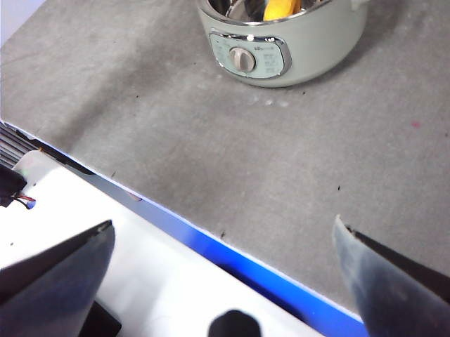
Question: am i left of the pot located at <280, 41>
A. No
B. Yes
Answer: B. Yes

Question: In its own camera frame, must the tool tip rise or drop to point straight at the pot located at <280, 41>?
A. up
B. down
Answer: A. up

